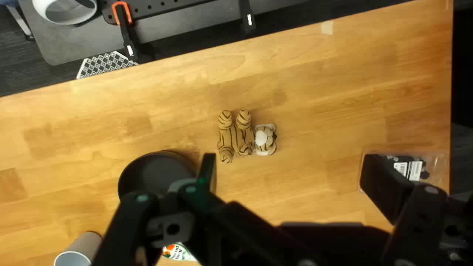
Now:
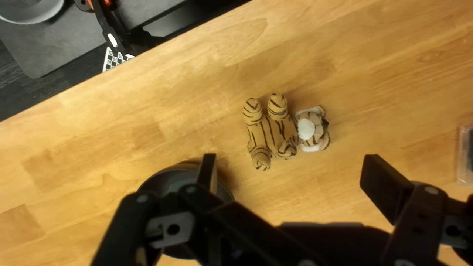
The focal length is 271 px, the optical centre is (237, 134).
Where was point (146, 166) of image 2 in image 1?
[133, 149]
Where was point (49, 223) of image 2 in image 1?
[34, 188]
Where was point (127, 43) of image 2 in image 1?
[139, 53]
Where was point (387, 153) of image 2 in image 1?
[315, 164]
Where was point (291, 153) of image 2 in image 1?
[248, 153]
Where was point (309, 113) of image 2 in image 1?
[264, 127]
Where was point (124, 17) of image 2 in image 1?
[139, 33]
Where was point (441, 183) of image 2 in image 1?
[347, 191]
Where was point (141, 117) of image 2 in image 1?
[137, 110]
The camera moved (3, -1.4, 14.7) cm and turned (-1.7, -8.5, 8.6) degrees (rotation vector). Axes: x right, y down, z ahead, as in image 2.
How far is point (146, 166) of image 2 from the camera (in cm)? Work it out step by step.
In image 1: (133, 149)
Lens distortion: small
Corrected for the turn = (133, 149) rotated by (1.7, 8.5, -8.6) degrees = (180, 152)
Shift in x = 180 − 146 = 34 px
Pixels from centre = 180 − 237 = -57 px
Depth = (focal length × move right − pixels from centre × move ahead) ÷ shift = (271 × 3 − (-57) × 14.7) ÷ 34 = (813 − (-837.9)) ÷ 34 = 1650.9 ÷ 34 = 48.6 cm
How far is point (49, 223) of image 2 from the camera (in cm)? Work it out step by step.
In image 1: (34, 188)
Lens distortion: small
Corrected for the turn = (34, 188) rotated by (1.7, 8.5, -8.6) degrees = (100, 199)
Shift in x = 100 − 49 = 51 px
Pixels from centre = 100 − 237 = -137 px
Depth = (focal length × move right − pixels from centre × move ahead) ÷ shift = (271 × 3 − (-137) × 14.7) ÷ 51 = (813 − (-2013.9)) ÷ 51 = 2826.9 ÷ 51 = 55.4 cm
